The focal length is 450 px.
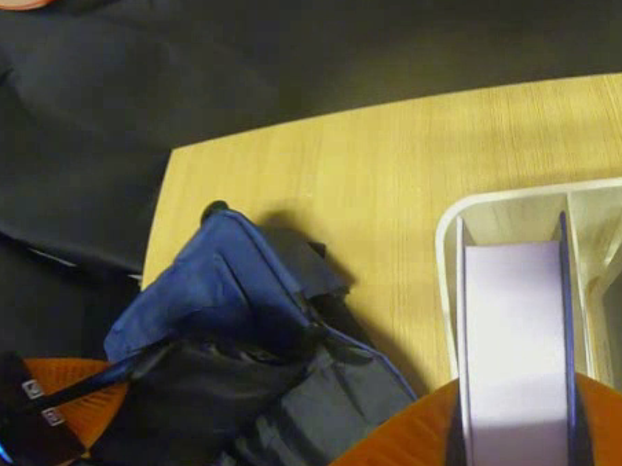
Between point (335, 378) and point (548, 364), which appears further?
point (335, 378)

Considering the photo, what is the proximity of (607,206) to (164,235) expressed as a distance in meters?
0.610

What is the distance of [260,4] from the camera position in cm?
35.3

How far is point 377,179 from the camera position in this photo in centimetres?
52.2

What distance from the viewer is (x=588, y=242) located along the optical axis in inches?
11.44

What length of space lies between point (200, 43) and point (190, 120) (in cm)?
19.9

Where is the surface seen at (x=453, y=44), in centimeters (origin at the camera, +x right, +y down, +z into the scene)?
(13.0, -21.5, 39.1)

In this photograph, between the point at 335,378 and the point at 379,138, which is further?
the point at 379,138

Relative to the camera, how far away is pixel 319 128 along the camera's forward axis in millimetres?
584

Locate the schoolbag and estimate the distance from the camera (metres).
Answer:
(212, 296), 0.431 metres

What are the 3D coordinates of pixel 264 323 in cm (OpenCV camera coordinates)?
(-4.6, 9.1, 39.7)

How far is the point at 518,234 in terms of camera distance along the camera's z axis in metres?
0.286

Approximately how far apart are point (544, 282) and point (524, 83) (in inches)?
17.10

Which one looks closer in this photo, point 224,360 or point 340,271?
point 224,360

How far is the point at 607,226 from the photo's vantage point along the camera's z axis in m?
0.262

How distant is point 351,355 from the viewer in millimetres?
392

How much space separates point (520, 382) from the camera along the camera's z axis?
114 millimetres

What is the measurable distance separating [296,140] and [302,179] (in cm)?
6.5
